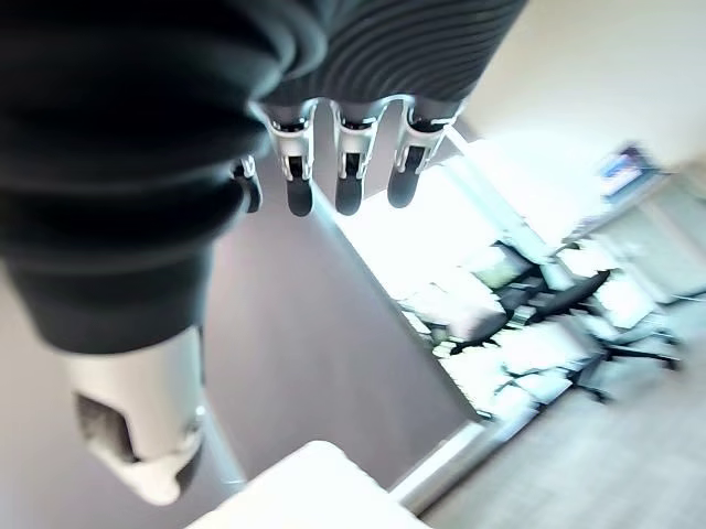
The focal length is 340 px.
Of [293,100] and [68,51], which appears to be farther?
[293,100]

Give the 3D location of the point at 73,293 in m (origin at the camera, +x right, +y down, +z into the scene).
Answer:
(-0.072, 0.002, 0.092)

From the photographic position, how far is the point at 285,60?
65mm

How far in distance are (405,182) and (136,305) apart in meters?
0.127

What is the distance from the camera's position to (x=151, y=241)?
0.085m

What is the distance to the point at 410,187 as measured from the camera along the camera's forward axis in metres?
0.178

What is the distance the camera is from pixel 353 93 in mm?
89

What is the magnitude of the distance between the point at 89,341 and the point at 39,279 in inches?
0.94

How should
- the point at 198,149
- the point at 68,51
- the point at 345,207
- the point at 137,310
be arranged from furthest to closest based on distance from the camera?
the point at 345,207
the point at 137,310
the point at 198,149
the point at 68,51

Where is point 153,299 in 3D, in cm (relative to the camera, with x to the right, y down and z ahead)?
(-5.7, 0.4, 10.3)

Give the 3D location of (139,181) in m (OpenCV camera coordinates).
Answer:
(-0.043, -0.022, 0.072)

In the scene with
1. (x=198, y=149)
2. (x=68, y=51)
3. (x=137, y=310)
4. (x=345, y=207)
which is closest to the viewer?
(x=68, y=51)

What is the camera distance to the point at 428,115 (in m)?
0.110

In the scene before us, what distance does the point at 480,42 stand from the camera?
3.37 inches

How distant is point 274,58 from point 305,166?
0.396 feet

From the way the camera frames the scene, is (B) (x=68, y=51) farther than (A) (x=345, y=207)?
No

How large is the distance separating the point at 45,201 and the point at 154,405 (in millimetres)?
83

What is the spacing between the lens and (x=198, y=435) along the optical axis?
0.512 ft

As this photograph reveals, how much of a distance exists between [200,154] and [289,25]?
0.097 feet

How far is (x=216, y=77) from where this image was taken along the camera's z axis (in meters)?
0.060

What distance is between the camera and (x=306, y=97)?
90 millimetres

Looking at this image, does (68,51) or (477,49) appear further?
(477,49)
